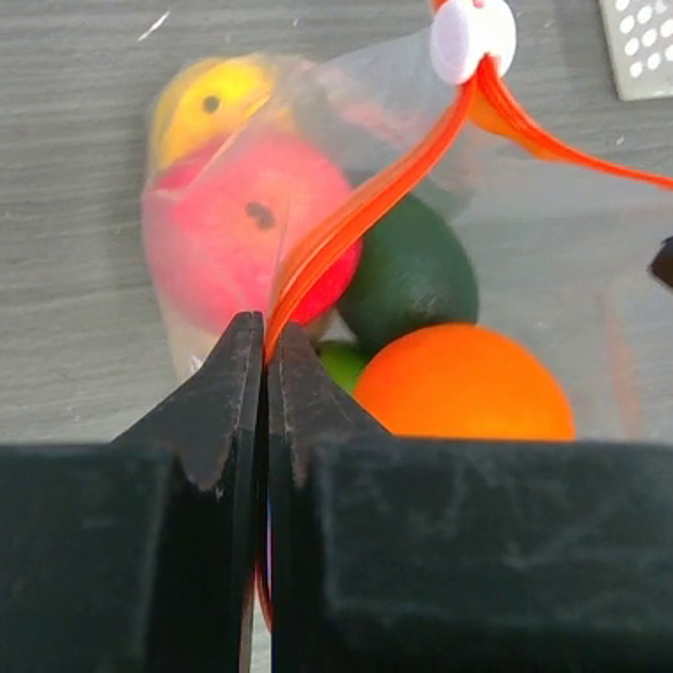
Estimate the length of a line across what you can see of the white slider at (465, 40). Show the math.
Real span ≈ 1.5 cm
Opposite edges: (430, 42), (515, 38)
Apparent span = √((515 − 430)² + (42 − 38)²) = 85 px
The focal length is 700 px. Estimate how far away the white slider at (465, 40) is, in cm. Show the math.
Depth = focal length × real span ÷ apparent span = 700 × 1.5 ÷ 85 = 12.4 cm
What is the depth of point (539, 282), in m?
0.419
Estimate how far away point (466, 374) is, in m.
0.223
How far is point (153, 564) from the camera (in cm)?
3.7
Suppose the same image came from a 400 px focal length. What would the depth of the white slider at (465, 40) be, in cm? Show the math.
Depth = focal length × real span ÷ apparent span = 400 × 1.5 ÷ 85 = 7.1 cm
